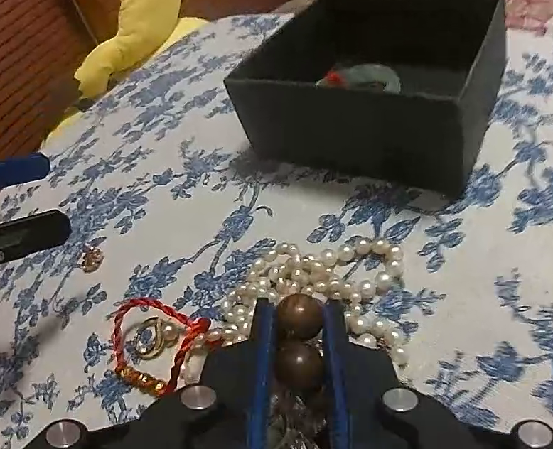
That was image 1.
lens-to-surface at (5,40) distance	0.702 m
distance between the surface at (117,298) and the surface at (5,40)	0.780 m
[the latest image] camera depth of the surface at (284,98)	0.210 m
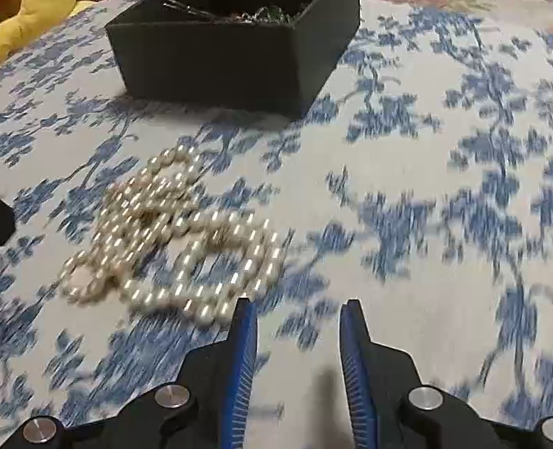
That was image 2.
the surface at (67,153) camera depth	0.251 m
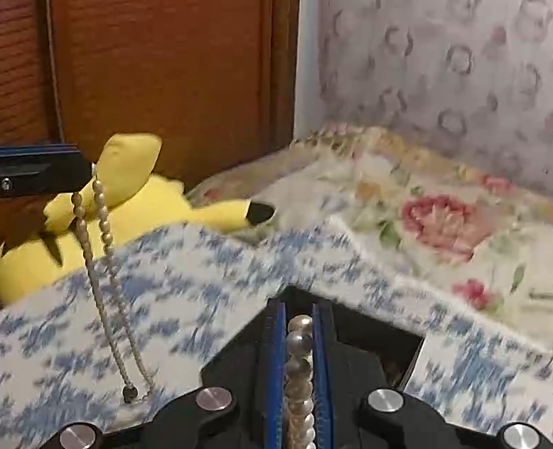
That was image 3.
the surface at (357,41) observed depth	2.105 m
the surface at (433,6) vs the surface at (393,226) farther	the surface at (433,6)
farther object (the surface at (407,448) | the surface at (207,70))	the surface at (207,70)
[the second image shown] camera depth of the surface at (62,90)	0.314 m
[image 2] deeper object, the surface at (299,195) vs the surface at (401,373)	the surface at (299,195)
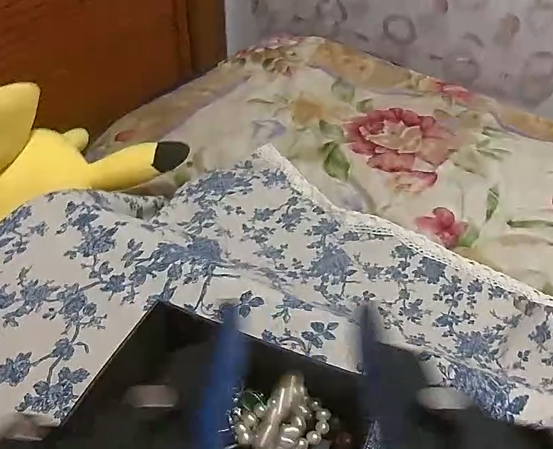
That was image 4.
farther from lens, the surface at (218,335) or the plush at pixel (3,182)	the plush at pixel (3,182)
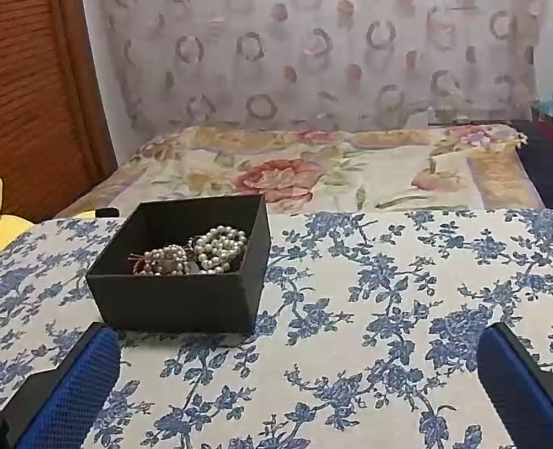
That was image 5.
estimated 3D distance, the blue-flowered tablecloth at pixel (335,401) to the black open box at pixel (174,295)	0.138 m
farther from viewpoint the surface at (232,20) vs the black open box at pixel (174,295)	the surface at (232,20)
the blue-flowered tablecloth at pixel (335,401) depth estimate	0.259 m
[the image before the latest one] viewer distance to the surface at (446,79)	1.810 m
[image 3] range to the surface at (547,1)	1.449 m
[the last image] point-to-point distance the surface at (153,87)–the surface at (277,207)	1.511 m
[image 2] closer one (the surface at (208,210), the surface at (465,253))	the surface at (465,253)
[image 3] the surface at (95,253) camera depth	0.689 m
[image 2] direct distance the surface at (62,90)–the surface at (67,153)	0.099 m
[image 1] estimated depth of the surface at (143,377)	0.183 m
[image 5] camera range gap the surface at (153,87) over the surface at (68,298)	1.862 m
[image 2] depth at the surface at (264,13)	0.302 m
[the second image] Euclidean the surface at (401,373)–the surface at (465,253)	0.093 m
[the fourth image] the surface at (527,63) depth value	1.564 m
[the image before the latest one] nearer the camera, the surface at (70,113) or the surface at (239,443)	the surface at (239,443)
